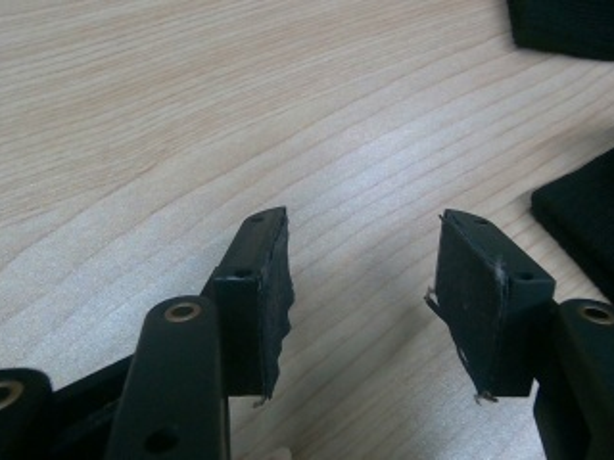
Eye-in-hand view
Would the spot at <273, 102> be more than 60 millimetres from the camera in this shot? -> yes
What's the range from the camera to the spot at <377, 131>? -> The photo places the spot at <377, 131> at a depth of 136 millimetres.
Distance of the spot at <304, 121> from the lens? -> From the viewpoint of this photo, the spot at <304, 121> is 136 millimetres away.
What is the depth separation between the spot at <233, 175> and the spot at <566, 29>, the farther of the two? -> The camera's distance to the spot at <566, 29> is greater than its distance to the spot at <233, 175> by 32 millimetres.
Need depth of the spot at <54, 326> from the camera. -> The estimated depth of the spot at <54, 326> from the camera is 105 millimetres.
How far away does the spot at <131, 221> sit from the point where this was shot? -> In camera coordinates, the spot at <131, 221> has a depth of 118 millimetres.
